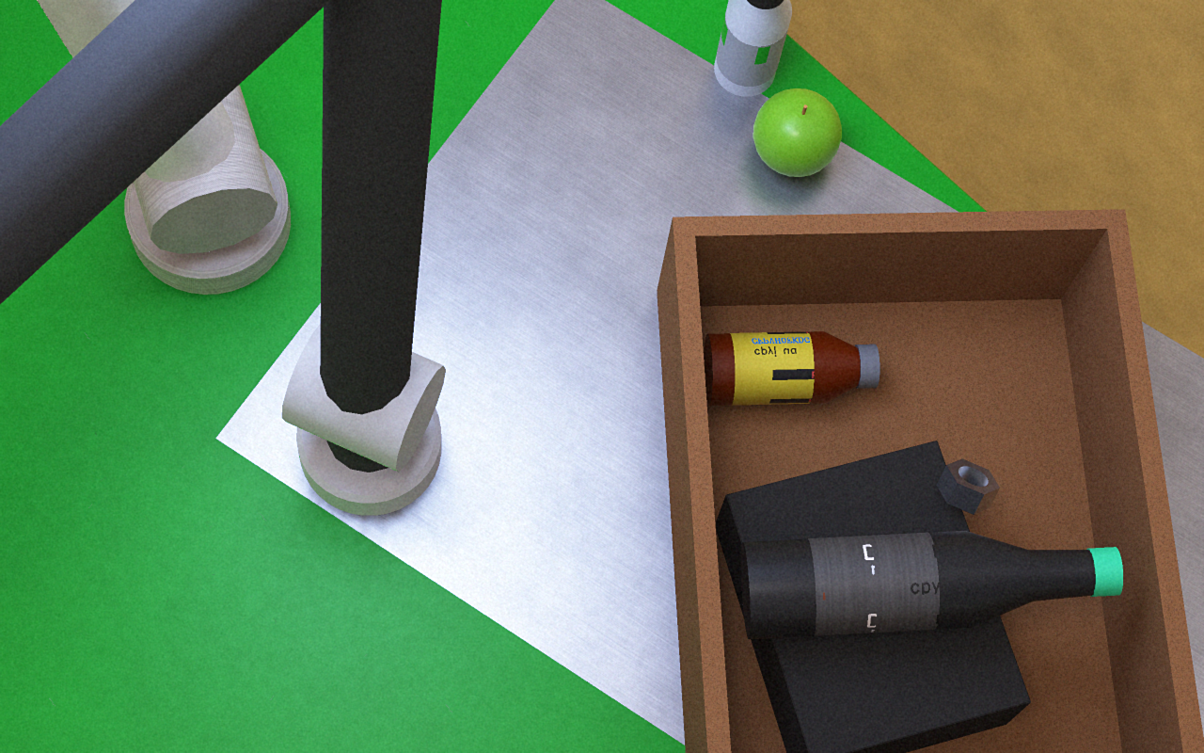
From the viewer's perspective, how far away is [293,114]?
5.076ft

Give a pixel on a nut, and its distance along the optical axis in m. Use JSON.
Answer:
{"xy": [968, 487], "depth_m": 1.373}

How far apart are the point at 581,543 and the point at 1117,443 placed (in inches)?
14.08

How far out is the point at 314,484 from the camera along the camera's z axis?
1.425m

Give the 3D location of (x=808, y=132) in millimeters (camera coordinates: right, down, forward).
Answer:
(144, -170, 1505)

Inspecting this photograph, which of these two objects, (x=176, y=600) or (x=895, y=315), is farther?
(x=895, y=315)

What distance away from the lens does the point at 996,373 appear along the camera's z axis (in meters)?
1.505

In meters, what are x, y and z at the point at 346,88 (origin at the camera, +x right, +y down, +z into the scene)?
(-0.123, -0.139, 1.039)

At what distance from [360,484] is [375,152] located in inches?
15.14

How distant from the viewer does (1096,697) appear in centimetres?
142.5

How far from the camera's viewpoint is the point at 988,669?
53.45 inches

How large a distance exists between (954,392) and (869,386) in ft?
0.226

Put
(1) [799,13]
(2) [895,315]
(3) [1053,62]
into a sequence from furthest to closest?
(1) [799,13]
(3) [1053,62]
(2) [895,315]

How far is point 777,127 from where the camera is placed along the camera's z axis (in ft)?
4.948

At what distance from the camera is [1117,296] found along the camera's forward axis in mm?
1403

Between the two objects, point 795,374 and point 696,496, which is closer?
point 696,496

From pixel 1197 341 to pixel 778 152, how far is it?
73.4cm

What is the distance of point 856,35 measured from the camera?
2.170m
